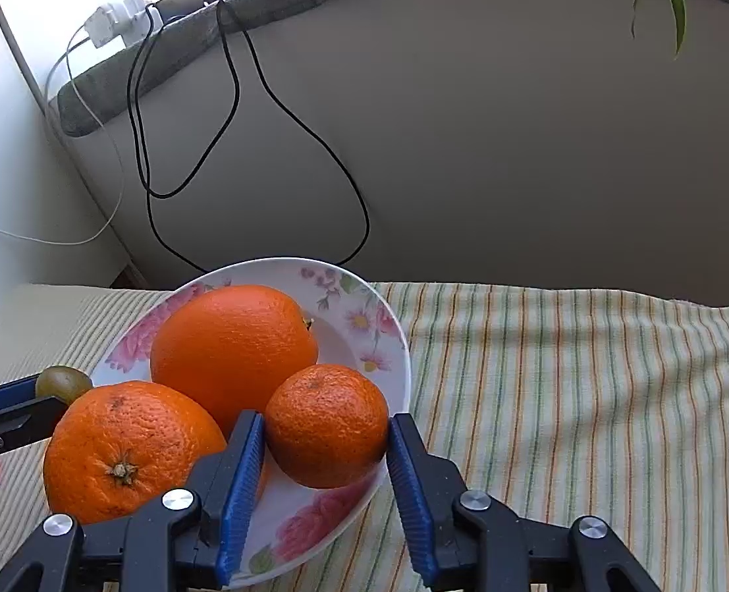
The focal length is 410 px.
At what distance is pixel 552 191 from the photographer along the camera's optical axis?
36.4 cm

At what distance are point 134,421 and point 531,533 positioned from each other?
0.115 metres

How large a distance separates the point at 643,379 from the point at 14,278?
66.2cm

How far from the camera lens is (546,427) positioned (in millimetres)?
156

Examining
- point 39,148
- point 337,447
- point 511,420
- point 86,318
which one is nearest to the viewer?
point 337,447

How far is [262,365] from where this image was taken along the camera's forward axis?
0.150 meters

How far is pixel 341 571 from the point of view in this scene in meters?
0.132

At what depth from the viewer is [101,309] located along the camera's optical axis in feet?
0.971

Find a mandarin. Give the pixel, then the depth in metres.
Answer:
(326, 425), 0.103 metres

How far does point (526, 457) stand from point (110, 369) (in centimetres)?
22.3

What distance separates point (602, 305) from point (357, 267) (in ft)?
1.124

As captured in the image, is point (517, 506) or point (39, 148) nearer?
point (517, 506)

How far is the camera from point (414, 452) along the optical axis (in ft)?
0.319

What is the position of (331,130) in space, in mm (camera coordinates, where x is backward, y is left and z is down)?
(-379, 30, -165)

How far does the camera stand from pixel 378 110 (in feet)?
1.159

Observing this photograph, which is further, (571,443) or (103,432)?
(571,443)

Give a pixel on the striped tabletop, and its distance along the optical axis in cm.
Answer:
(615, 405), 15.2 cm

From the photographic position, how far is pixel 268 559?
116 mm

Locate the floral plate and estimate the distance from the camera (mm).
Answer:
[388, 326], 179 mm

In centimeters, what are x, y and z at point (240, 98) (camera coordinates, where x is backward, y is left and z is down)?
(-36.4, 12.0, -20.3)
